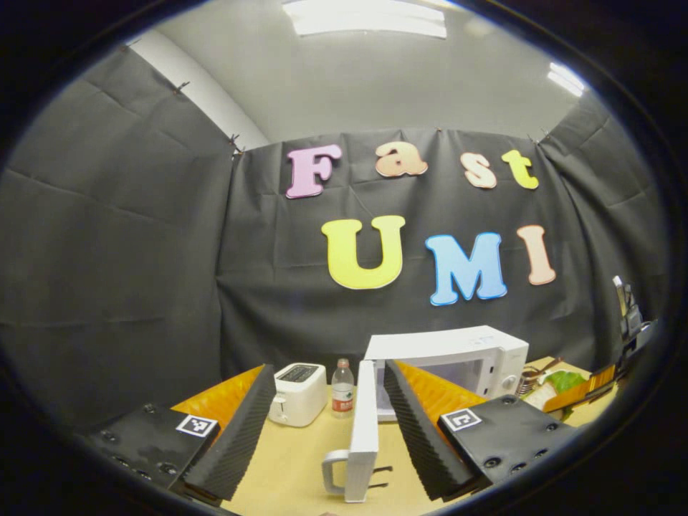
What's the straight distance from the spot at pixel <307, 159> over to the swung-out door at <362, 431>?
50.8 inches.
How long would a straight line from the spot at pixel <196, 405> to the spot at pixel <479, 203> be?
46.9 inches.
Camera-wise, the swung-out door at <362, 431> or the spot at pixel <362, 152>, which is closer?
The swung-out door at <362, 431>.
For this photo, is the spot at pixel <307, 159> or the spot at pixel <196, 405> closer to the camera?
The spot at pixel <196, 405>.
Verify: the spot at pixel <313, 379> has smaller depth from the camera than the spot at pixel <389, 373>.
Nope.
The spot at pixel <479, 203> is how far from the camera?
36.8 inches.
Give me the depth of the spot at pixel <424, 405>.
3.3 inches.
